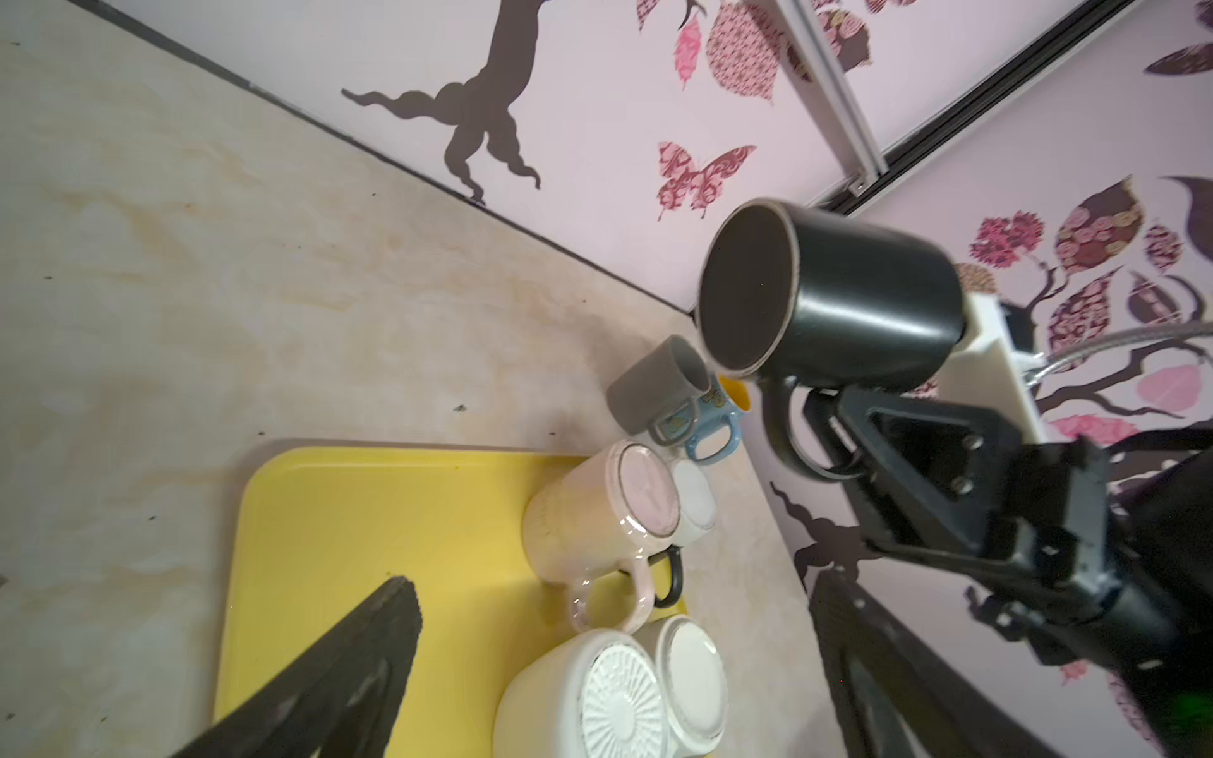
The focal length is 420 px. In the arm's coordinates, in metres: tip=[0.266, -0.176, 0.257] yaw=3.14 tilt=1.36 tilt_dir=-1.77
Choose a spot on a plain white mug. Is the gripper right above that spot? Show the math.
Plain white mug: at (600, 519)
Spot straight below the gripper: (292, 751)
Error right in the picture ~ 0.124 m
Error up in the picture ~ 0.122 m
Picture right, in the arm's axes = (cos(yaw), sin(yaw)) = (cos(3.14), sin(3.14)) = (-1.000, 0.002)
Picture up, in the arm's axes = (-sin(yaw), cos(yaw)) = (-0.002, -1.000)
Move = error right * picture right + error up * picture up = 0.124 * (-1.000, 0.002) + 0.122 * (-0.002, -1.000) = (-0.124, -0.122) m
New position = tip + move = (0.266, -0.176) + (-0.124, -0.122) = (0.142, -0.298) m
Length of the move = sqrt((-0.124)**2 + (-0.122)**2) = 0.174 m
Lined up (within 0.02 m)? 0.174 >= 0.02, so no
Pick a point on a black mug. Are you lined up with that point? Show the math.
Black mug: at (827, 306)
Spot straight below the gripper: (292, 751)
Error right in the picture ~ 0.067 m
Error up in the picture ~ 0.105 m
Picture right, in the arm's axes = (cos(yaw), sin(yaw)) = (cos(3.14), sin(3.14)) = (-1.000, 0.002)
Picture up, in the arm's axes = (-sin(yaw), cos(yaw)) = (-0.002, -1.000)
Move = error right * picture right + error up * picture up = 0.067 * (-1.000, 0.002) + 0.105 * (-0.002, -1.000) = (-0.067, -0.105) m
New position = tip + move = (0.266, -0.176) + (-0.067, -0.105) = (0.199, -0.281) m
Length of the move = sqrt((-0.067)**2 + (-0.105)**2) = 0.125 m
Lined up (within 0.02 m)? 0.125 >= 0.02, so no
